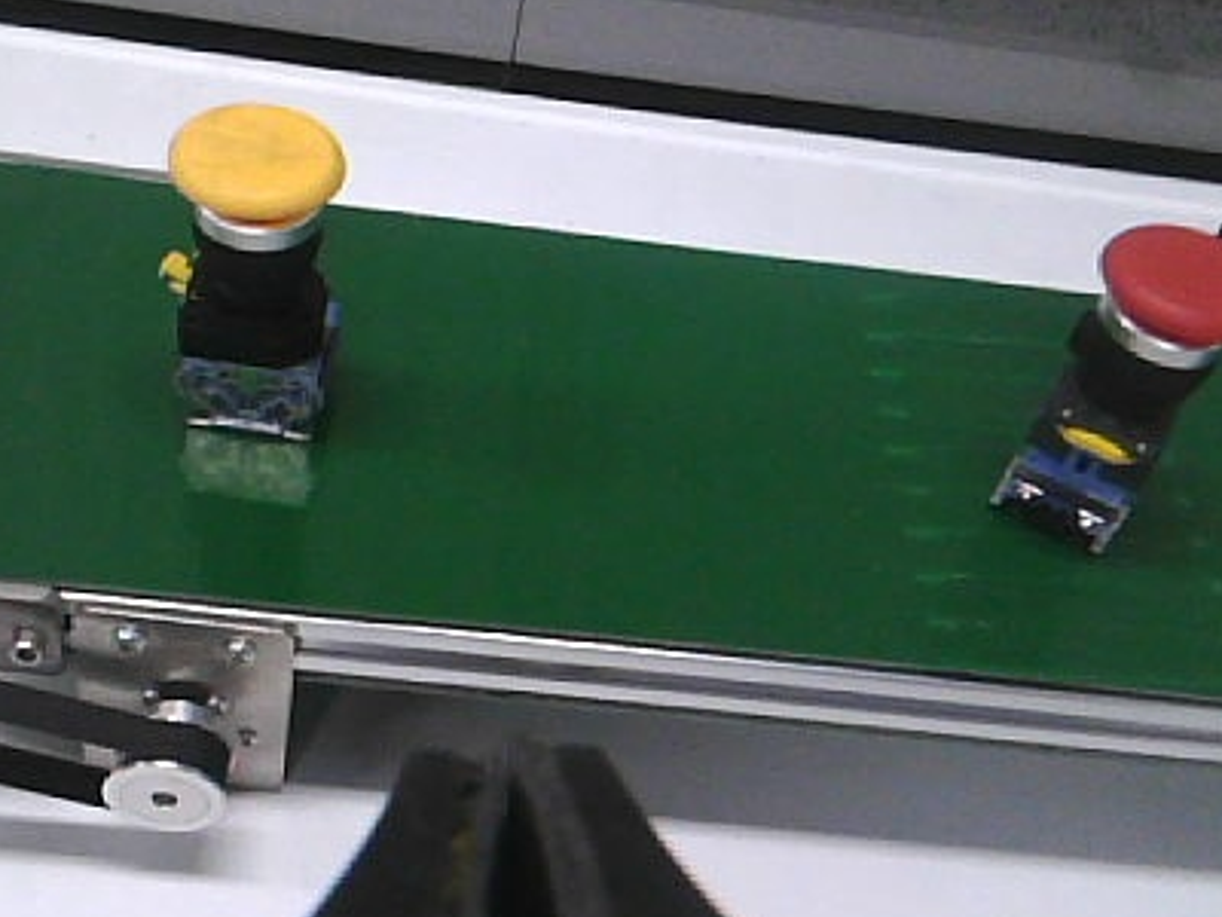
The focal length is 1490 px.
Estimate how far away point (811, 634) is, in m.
0.348
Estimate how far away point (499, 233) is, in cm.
43.2
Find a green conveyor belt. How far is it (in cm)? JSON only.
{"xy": [594, 435], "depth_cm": 38.2}
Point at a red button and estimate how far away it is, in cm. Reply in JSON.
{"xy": [1183, 282], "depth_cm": 32.6}
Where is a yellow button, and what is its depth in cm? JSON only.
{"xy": [252, 160], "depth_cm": 31.9}
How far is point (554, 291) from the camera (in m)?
0.419
